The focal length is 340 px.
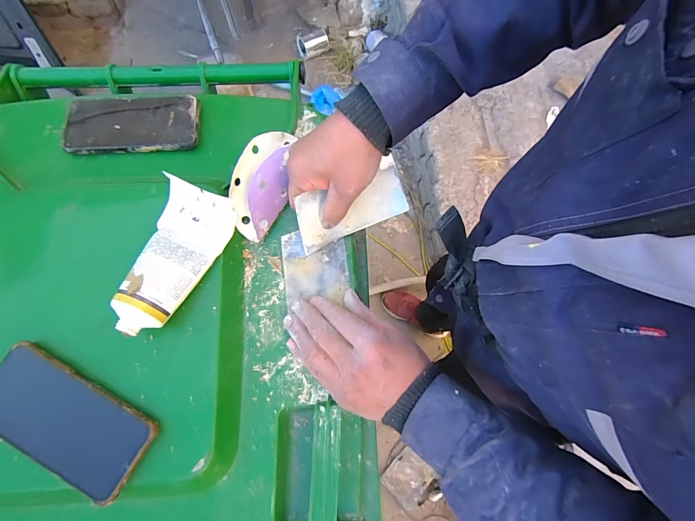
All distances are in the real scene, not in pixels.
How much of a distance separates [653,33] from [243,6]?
1.451 meters

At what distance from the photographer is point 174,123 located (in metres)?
0.433

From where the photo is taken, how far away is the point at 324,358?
339mm

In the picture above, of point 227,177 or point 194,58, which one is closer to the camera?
point 227,177

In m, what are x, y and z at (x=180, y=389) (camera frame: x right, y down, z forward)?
(-0.166, 0.128, 0.341)

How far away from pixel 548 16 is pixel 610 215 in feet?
0.650

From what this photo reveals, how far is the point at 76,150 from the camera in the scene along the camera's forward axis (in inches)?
16.60

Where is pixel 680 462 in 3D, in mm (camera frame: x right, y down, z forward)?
(147, 89, 152)

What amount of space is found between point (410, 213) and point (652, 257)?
1.390m

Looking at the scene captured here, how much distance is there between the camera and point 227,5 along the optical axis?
1.226 metres

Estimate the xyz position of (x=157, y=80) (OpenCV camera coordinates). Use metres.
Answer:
(-0.274, -0.260, 0.495)

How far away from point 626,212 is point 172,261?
36.8cm

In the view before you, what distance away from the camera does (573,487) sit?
279mm

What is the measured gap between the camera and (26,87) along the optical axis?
49.3cm

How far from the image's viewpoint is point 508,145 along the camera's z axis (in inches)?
54.62

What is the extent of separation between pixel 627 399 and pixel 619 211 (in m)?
0.105

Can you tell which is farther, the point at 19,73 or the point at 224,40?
the point at 224,40

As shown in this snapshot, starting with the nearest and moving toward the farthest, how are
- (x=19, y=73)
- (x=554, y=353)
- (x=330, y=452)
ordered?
(x=554, y=353)
(x=330, y=452)
(x=19, y=73)

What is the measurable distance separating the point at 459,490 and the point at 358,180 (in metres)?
0.298

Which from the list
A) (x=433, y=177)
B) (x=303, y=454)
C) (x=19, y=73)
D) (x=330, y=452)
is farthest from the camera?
(x=433, y=177)

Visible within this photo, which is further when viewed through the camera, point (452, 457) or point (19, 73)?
point (19, 73)

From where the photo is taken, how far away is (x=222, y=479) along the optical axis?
0.341 meters

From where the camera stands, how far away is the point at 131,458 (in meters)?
0.312
